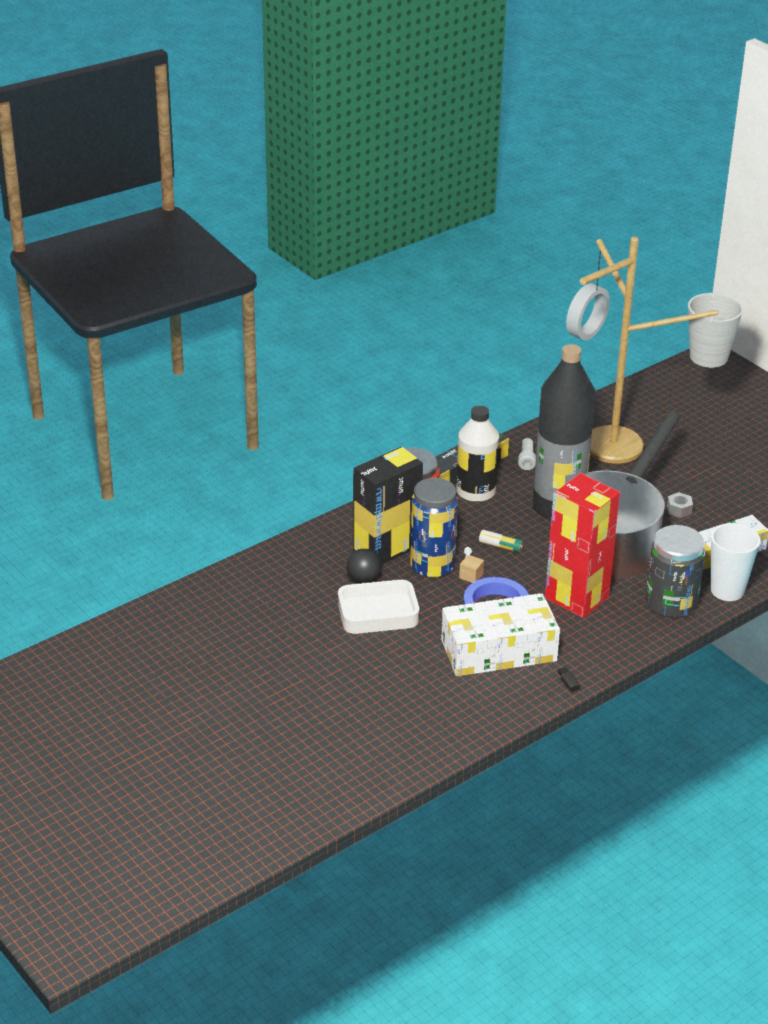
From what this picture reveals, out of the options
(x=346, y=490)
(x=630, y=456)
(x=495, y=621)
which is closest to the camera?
(x=495, y=621)

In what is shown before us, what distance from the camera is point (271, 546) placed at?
3177 mm

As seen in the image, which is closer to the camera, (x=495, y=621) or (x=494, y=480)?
(x=495, y=621)

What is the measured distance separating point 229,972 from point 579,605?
92.1 cm

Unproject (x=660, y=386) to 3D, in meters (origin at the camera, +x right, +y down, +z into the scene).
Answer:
(0.509, -0.231, 3.572)

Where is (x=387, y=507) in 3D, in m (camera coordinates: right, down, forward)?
(0.006, -0.007, 3.079)

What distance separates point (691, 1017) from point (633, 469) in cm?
93.7

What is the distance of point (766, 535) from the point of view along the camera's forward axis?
3.169 m

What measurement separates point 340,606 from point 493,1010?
31.00 inches

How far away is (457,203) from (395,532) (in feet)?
8.110

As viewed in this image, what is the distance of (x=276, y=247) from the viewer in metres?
5.316

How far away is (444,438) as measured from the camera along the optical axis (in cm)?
464.0

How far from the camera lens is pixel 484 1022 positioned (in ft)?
10.737

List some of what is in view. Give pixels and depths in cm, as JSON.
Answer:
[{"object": "box", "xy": [500, 634], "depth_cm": 290.9}]

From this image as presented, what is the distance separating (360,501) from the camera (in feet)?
10.130

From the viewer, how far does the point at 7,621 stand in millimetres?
4083

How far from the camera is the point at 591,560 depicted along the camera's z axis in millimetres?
2978

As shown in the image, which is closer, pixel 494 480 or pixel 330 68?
pixel 494 480
